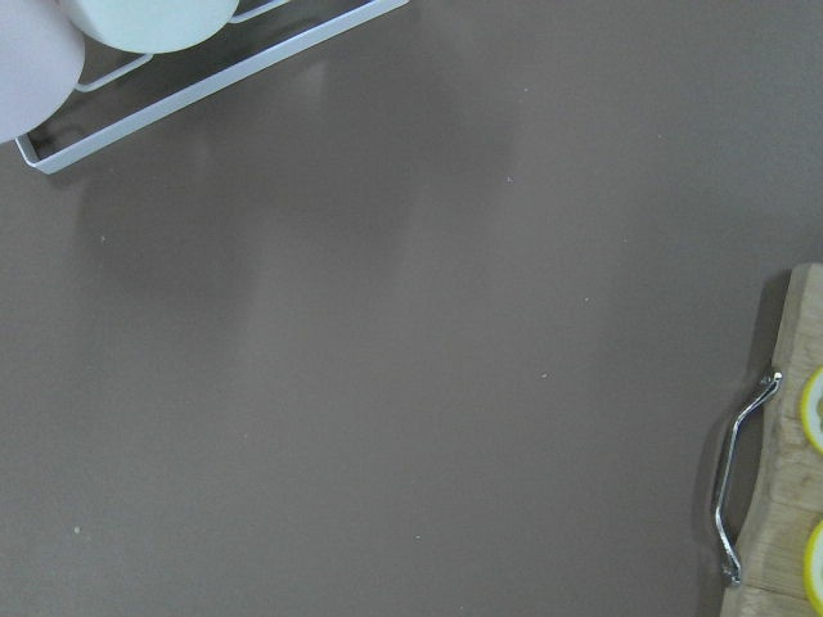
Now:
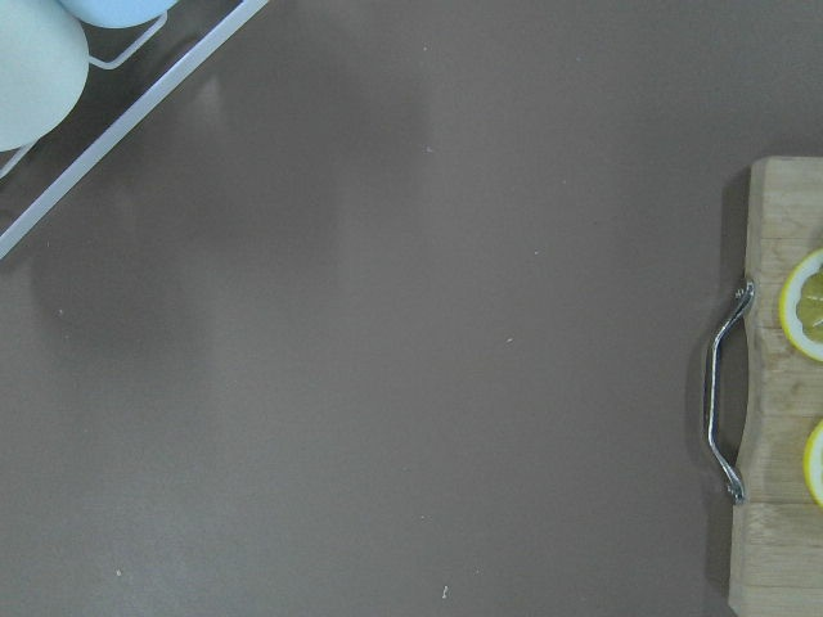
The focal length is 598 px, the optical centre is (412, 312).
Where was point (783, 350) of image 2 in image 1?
[799, 442]
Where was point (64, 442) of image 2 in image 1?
[61, 374]
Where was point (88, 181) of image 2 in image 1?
[170, 122]
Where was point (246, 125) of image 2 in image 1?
[342, 111]
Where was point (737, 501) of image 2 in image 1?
[732, 584]
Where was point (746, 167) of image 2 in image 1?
[788, 268]
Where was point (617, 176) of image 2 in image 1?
[674, 247]
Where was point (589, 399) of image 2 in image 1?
[608, 451]
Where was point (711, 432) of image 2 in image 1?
[719, 508]
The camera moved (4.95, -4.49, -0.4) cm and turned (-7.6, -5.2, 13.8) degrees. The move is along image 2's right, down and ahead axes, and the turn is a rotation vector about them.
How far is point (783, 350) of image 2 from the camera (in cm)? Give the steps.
In image 1: (799, 442)
Lens distortion: small
Without the rotation = (799, 442) rotated by (7.6, 5.2, -13.8) degrees = (888, 260)
Shift in x = 888 − 783 = 105 px
Pixels from centre = 888 − 412 = 476 px
Depth = (focal length × move right − pixels from centre × move ahead) ÷ shift = (598 × 4.95 − 476 × (-0.4)) ÷ 105 = (2960.1 − (-190.4)) ÷ 105 = 3150.5 ÷ 105 = 30.0 cm
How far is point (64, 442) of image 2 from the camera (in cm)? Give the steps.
In image 1: (61, 374)
Lens distortion: small
Without the rotation = (61, 374) rotated by (7.6, 5.2, -13.8) degrees = (148, 365)
Shift in x = 148 − 64 = 84 px
Pixels from centre = 148 − 412 = -264 px
Depth = (focal length × move right − pixels from centre × move ahead) ÷ shift = (598 × 4.95 − (-264) × (-0.4)) ÷ 84 = (2960.1 − 105.6) ÷ 84 = 2854.5 ÷ 84 = 34.0 cm
